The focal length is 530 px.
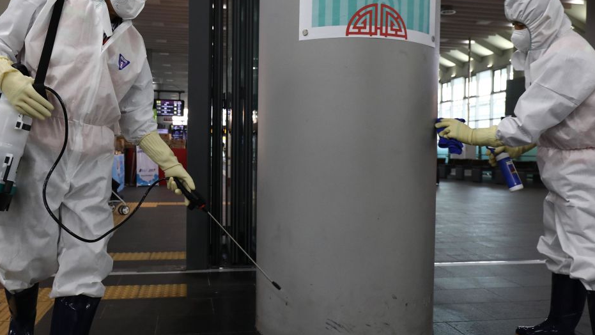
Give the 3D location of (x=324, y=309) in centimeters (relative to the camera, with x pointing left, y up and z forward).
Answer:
(-13, -66, 246)

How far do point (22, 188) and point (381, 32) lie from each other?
165cm

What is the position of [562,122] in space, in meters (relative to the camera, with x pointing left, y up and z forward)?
(-1.18, 0.20, 2.38)

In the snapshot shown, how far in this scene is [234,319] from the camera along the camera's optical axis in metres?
3.00

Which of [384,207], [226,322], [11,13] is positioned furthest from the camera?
[226,322]

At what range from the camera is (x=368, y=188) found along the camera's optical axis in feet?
7.93

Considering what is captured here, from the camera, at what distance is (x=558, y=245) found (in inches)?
103

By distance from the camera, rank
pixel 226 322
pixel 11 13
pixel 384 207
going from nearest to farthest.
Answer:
pixel 11 13
pixel 384 207
pixel 226 322

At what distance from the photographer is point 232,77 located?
425 centimetres

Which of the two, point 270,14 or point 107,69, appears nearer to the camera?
point 107,69

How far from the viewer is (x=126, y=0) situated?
6.99 ft

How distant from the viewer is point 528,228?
674cm

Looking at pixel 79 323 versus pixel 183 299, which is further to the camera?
pixel 183 299

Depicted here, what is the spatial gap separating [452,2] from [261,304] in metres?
12.1

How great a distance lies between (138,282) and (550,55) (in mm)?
2995

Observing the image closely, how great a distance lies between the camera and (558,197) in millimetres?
2454

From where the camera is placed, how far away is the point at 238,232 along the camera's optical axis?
428 cm

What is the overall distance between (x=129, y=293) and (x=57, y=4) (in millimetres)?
2082

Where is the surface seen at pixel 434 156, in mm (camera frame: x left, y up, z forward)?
(-682, 56, 2641)

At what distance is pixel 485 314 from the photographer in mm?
3173

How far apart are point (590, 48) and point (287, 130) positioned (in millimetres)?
1415

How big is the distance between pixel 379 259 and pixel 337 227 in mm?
242
